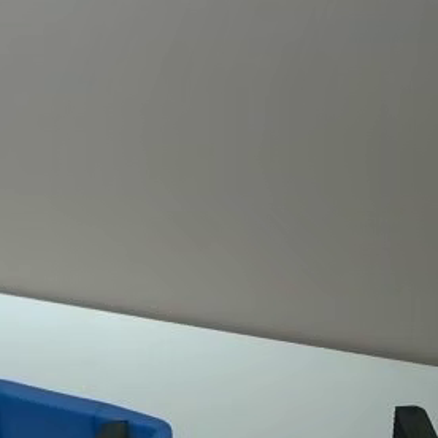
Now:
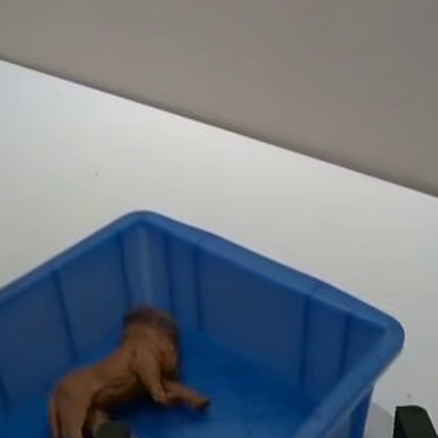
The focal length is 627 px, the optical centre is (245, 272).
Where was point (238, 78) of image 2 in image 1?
[23, 250]
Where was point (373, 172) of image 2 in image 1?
[151, 315]
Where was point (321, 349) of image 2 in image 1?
out of view
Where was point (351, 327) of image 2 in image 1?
[131, 435]
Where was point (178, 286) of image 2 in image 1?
out of view
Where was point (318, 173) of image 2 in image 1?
[103, 322]
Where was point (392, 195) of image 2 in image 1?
[168, 332]
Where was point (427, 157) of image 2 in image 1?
[192, 297]
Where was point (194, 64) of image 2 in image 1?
out of view
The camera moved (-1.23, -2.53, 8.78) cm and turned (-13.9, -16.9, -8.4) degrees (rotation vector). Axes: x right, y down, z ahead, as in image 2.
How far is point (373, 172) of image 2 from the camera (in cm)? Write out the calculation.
Match in image 1: (151, 315)
Lens distortion: small
With the camera's turn undone = (151, 315) rotated by (13.9, 16.9, 8.4) degrees = (344, 160)
Shift in x = 344 - 373 = -29 px
Pixels from centre = 344 - 245 = 99 px
Depth = (focal length * move right - pixels from centre * move ahead) / shift = (627 * (-1.23) - 99 * 8.78) / (-29) = (-771.21 - 869.22) / (-29) = -1640.43 / (-29) = 56.6 cm
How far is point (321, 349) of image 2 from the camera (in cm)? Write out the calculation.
Match in image 1: out of view, so can't triangulate
Depth by eye ≈ 32.8 cm
